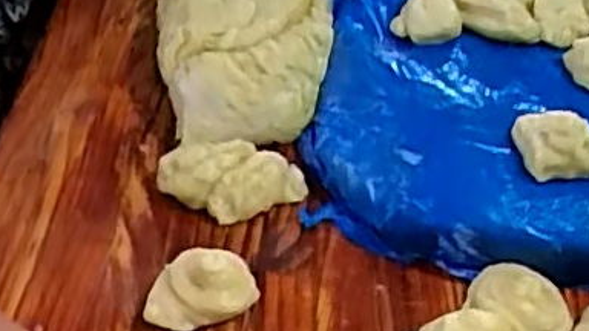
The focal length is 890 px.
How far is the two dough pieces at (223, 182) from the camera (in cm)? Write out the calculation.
Endpoints: (157, 188), (303, 175)
Actual size ~ 13.2 cm
Apparent size = sqrt((303 - 157)**2 + (188 - 175)**2) = 147 px
Depth = focal length * actual size / apparent size = 890 * 13.2 / 147 = 79.9 cm
